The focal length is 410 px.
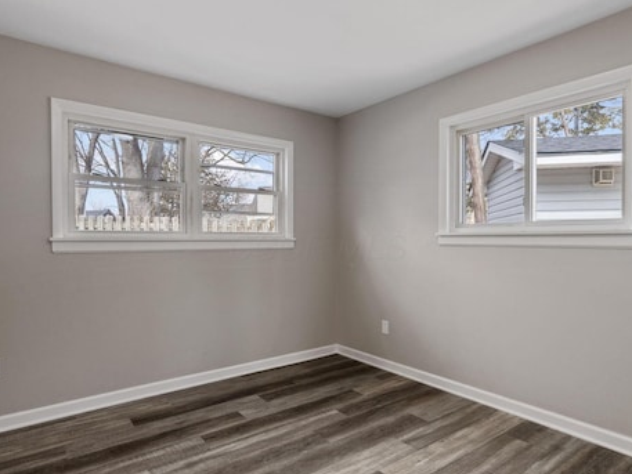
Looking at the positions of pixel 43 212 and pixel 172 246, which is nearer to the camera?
pixel 43 212

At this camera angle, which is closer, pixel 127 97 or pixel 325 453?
pixel 325 453

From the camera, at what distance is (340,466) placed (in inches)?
83.2

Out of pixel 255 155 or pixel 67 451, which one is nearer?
pixel 67 451

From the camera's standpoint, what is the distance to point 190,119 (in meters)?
3.30

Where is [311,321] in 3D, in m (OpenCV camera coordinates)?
(-0.04, 0.84, 4.05)

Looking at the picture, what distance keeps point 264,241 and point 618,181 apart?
2.61 meters

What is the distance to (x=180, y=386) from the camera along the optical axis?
10.5 ft

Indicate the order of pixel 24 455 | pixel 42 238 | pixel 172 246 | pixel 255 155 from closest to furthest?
pixel 24 455 < pixel 42 238 < pixel 172 246 < pixel 255 155

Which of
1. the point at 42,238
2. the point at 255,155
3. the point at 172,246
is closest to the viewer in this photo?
the point at 42,238

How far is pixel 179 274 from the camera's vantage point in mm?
3230

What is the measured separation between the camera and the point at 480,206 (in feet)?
10.2

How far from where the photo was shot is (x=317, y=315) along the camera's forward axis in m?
4.10

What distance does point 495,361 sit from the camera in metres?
2.87

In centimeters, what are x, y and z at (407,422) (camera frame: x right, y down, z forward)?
(59, 121, 263)

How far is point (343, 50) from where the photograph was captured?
9.10 ft

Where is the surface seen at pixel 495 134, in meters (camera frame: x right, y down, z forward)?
(1.32, -0.75, 3.02)

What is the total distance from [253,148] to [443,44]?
179 centimetres

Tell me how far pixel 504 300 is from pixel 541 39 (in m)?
1.70

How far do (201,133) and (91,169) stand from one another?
86 cm

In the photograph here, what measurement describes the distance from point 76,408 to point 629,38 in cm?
405

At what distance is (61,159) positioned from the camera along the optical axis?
2.73 metres

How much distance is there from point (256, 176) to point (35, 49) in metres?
1.80
